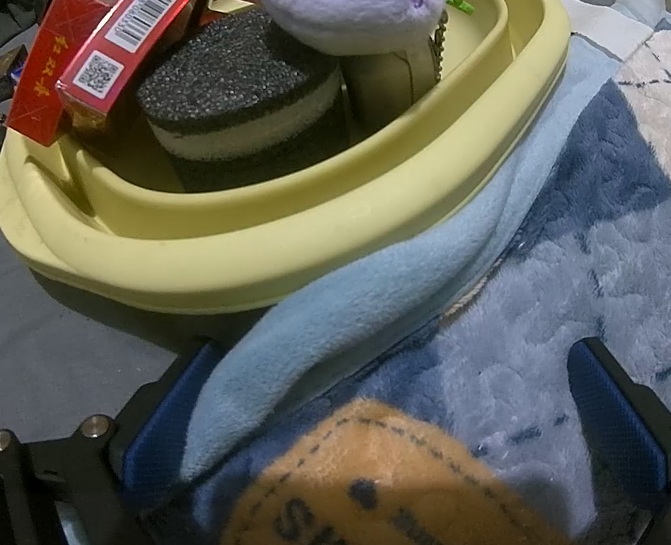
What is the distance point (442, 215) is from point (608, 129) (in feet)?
0.328

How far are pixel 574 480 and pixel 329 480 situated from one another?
5.9cm

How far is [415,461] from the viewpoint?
0.287 ft

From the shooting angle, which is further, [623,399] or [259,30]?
[259,30]

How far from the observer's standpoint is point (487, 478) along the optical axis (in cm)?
8.3

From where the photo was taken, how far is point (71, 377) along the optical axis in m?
0.113

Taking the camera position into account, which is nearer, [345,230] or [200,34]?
[345,230]

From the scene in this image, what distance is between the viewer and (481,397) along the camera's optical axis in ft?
0.304

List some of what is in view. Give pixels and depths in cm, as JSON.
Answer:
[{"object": "yellow basin", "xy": [294, 248], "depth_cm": 8.1}]

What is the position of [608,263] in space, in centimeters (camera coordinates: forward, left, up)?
(10.4, -8.2, 0.1)

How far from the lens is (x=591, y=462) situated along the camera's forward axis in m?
0.077

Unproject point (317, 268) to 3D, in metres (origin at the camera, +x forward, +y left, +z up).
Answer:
(0.082, 0.004, 0.001)

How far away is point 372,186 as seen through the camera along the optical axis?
8.4cm

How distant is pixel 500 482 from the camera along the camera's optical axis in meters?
0.082

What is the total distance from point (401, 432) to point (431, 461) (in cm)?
1.0

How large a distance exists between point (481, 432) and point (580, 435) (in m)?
0.026

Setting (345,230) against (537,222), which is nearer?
(345,230)

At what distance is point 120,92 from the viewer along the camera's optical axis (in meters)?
0.101
